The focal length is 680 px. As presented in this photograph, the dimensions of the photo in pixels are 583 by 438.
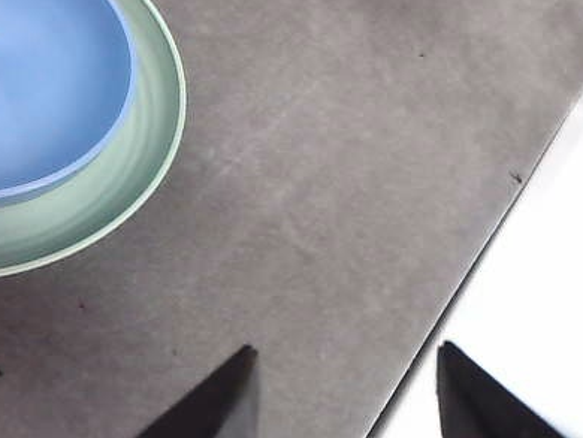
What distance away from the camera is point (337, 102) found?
0.417 m

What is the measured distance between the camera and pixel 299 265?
14.50 inches

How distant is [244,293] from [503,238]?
17.1 centimetres

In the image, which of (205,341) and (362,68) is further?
(362,68)

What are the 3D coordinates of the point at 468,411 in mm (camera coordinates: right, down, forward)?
(25, 27, 94)

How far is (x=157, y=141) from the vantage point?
324mm

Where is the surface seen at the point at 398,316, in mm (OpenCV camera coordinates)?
(59, 54, 375)

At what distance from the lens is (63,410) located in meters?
0.307

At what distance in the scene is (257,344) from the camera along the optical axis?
345 millimetres

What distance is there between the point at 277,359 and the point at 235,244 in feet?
0.209

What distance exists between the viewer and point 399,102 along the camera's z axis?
0.434 m

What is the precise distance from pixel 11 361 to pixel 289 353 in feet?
0.413

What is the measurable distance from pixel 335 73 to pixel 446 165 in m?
0.091

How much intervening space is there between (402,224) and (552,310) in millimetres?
107

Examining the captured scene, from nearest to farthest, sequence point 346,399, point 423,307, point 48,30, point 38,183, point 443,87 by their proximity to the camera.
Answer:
point 38,183, point 48,30, point 346,399, point 423,307, point 443,87

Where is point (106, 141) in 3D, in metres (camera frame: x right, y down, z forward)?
(-0.080, -0.034, 0.304)

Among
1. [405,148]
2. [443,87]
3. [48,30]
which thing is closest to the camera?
[48,30]

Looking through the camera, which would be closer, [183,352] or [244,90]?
[183,352]

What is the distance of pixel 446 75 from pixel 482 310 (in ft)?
0.543

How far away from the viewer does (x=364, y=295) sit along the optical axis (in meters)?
0.373

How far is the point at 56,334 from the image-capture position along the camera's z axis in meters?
0.317

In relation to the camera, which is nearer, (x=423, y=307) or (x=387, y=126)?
(x=423, y=307)

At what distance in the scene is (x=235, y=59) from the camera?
0.403m
